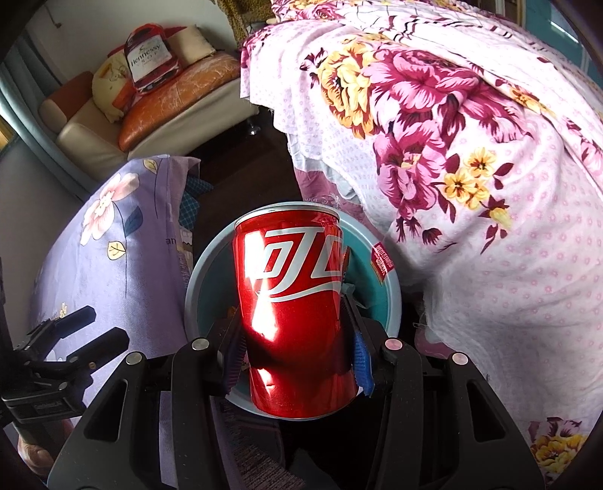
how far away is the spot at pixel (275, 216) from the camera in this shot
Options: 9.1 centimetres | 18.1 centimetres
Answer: 9.1 centimetres
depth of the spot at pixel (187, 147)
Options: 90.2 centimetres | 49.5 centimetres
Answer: 90.2 centimetres
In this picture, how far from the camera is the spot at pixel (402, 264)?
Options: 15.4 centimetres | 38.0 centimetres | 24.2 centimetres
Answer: 24.2 centimetres
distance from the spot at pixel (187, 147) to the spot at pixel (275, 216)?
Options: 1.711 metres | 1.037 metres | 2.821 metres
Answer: 1.037 metres
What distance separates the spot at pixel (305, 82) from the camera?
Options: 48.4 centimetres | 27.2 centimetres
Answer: 27.2 centimetres
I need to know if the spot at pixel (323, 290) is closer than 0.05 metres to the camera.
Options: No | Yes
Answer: No
